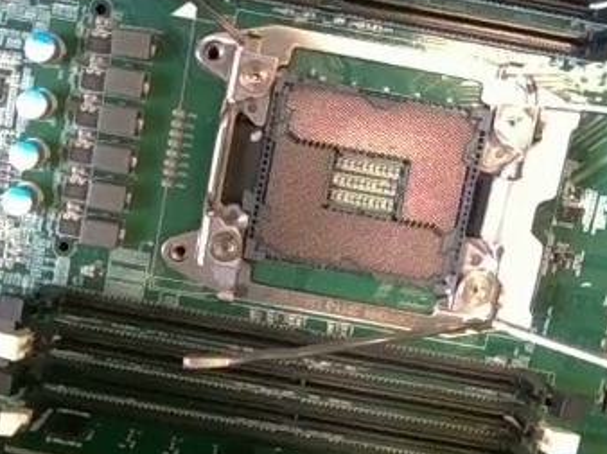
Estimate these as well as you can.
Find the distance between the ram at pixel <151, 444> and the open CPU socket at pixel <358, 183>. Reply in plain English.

The distance of the ram at pixel <151, 444> from the open CPU socket at pixel <358, 183> is about 9.0 cm.

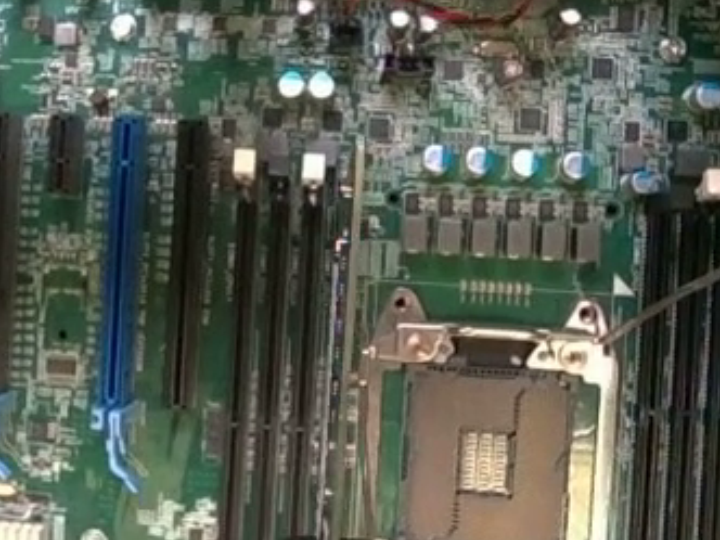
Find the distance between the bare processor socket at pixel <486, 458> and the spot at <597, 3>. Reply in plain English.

The distance of the bare processor socket at pixel <486, 458> from the spot at <597, 3> is about 14.5 cm.

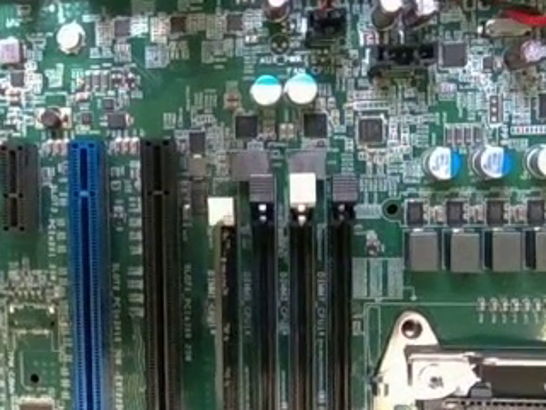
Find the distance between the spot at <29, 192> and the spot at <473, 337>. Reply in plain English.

The distance of the spot at <29, 192> from the spot at <473, 337> is about 12.9 cm.

